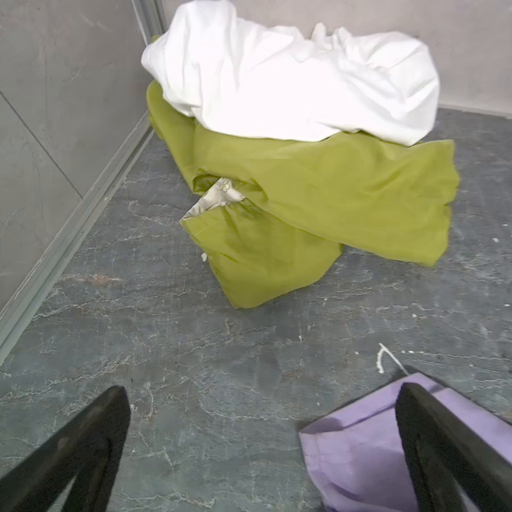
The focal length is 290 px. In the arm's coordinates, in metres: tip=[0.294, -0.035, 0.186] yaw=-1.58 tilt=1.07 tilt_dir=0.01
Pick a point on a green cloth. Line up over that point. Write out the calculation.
Green cloth: pixel (359, 190)
Spot straight below the gripper: (266, 437)
Offset right in the image: about 0.097 m
Offset up in the image: about 0.193 m
Image right, in the arm's axes = (cos(yaw), sin(yaw)) = (cos(-1.58), sin(-1.58)) = (-0.009, -1.000)
Image up, in the arm's axes = (-sin(yaw), cos(yaw)) = (1.000, -0.009)
Move = offset right * image right + offset up * image up = 0.097 * (-0.009, -1.000) + 0.193 * (1.000, -0.009) = (0.192, -0.099) m
New position = tip + move = (0.294, -0.035) + (0.192, -0.099) = (0.486, -0.134) m
Distance to move = sqrt(0.192^2 + (-0.099)^2) = 0.216 m
Lined up before the move (within 0.02 m)? 0.216 >= 0.02, so no
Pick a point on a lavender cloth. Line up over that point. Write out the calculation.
Lavender cloth: pixel (353, 449)
Spot straight below the gripper: (266, 437)
Offset right in the image: about 0.069 m
Offset up in the image: about -0.008 m
Image right, in the arm's axes = (cos(yaw), sin(yaw)) = (cos(-1.58), sin(-1.58)) = (-0.009, -1.000)
Image up, in the arm's axes = (-sin(yaw), cos(yaw)) = (1.000, -0.009)
Move = offset right * image right + offset up * image up = 0.069 * (-0.009, -1.000) + (-0.008) * (1.000, -0.009) = (-0.009, -0.069) m
New position = tip + move = (0.294, -0.035) + (-0.009, -0.069) = (0.285, -0.104) m
Distance to move = sqrt((-0.009)^2 + (-0.069)^2) = 0.070 m
Lined up before the move (within 0.02 m)? 0.070 >= 0.02, so no
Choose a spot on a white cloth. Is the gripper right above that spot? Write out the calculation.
White cloth: pixel (262, 82)
Spot straight below the gripper: (266, 437)
Offset right in the image: about 0.001 m
Offset up in the image: about 0.299 m
Image right, in the arm's axes = (cos(yaw), sin(yaw)) = (cos(-1.58), sin(-1.58)) = (-0.009, -1.000)
Image up, in the arm's axes = (-sin(yaw), cos(yaw)) = (1.000, -0.009)
Move = offset right * image right + offset up * image up = 0.001 * (-0.009, -1.000) + 0.299 * (1.000, -0.009) = (0.299, -0.004) m
New position = tip + move = (0.294, -0.035) + (0.299, -0.004) = (0.593, -0.039) m
Distance to move = sqrt(0.299^2 + (-0.004)^2) = 0.299 m
Lined up (within 0.02 m)? 0.299 >= 0.02, so no
